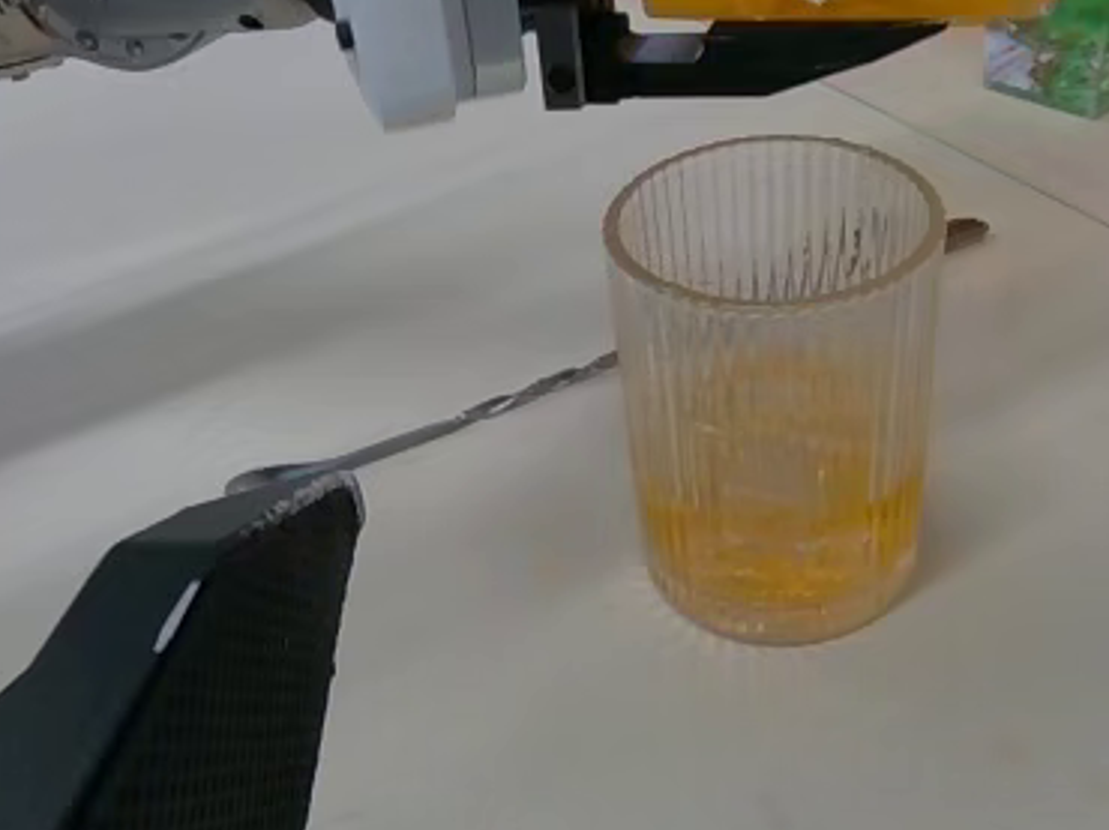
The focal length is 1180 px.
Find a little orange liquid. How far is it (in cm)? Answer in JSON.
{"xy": [780, 525], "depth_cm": 24.1}
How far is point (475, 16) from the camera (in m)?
0.219
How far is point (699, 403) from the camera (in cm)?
22.8
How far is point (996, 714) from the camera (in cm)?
24.7
